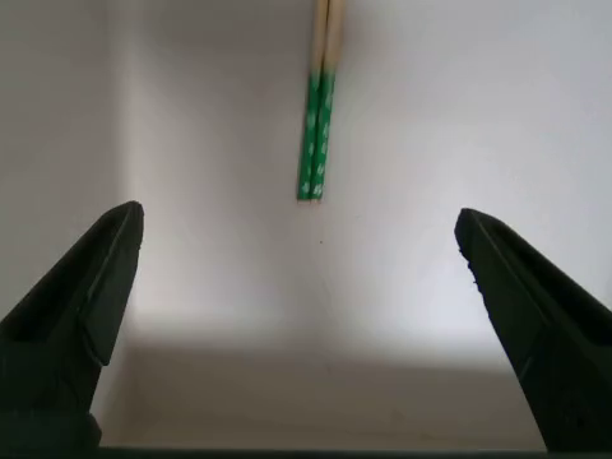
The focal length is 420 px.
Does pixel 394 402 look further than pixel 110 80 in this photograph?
Yes

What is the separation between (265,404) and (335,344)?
74mm

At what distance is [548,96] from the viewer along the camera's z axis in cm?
23.1

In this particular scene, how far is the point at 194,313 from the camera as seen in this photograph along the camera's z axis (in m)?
0.280

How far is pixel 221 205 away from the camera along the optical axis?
0.255 m

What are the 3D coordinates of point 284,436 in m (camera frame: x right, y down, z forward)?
(-0.015, 0.146, 0.291)

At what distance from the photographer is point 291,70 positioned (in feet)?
0.749

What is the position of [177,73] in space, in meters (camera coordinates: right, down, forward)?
(-0.073, -0.088, 0.229)

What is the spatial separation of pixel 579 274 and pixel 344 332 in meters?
0.147

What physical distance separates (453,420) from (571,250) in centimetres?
14.3

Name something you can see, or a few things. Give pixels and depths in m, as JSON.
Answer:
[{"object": "chopsticks", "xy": [315, 115], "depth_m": 0.233}]

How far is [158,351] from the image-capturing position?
0.945 ft

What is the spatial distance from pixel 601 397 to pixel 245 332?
0.231 meters

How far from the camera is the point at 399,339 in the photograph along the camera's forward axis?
0.935ft

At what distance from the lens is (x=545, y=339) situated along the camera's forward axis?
0.312 ft

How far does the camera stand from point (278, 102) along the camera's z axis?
23.4 cm
